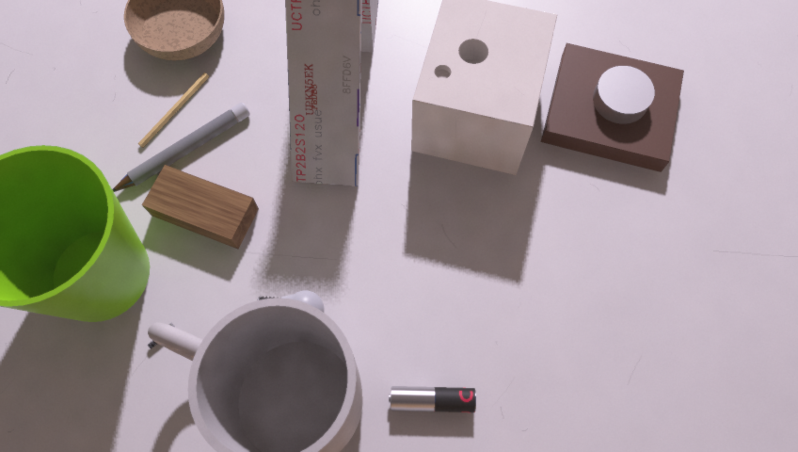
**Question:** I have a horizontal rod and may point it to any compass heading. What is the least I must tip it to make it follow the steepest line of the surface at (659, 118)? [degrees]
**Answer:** 0 deg.

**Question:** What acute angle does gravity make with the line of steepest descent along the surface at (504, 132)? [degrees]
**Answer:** 0 deg.

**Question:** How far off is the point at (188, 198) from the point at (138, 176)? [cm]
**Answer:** 4.5cm.

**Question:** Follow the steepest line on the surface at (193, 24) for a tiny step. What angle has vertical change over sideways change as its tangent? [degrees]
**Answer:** 0 deg.

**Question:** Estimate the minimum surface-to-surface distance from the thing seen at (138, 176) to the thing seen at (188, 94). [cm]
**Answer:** 1.4cm.

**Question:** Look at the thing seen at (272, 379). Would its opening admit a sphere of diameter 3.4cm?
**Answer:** Yes.

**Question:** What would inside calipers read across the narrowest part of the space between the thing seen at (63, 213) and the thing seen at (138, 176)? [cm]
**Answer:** 2.3cm.

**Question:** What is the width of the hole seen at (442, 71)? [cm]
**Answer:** 1.0cm.

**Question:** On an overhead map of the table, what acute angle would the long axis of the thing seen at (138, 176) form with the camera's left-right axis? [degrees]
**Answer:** 37 deg.

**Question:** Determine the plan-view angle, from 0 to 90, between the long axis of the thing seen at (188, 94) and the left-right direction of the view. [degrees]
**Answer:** 55 deg.

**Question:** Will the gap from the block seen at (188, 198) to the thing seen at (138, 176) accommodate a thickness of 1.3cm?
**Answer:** No.

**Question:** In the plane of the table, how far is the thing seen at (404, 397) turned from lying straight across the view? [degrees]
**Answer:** 1 deg.

